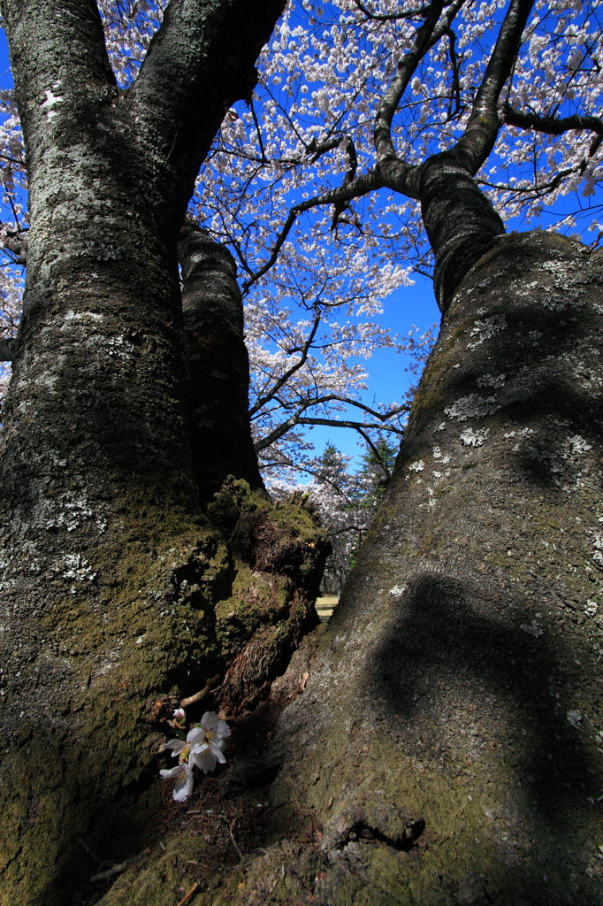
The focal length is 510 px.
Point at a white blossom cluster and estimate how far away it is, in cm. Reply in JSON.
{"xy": [195, 751], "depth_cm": 41.5}
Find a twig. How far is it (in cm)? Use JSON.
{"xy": [118, 867], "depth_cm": 36.4}
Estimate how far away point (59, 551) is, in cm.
45.2
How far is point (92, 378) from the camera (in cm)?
52.1
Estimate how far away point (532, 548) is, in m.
0.427
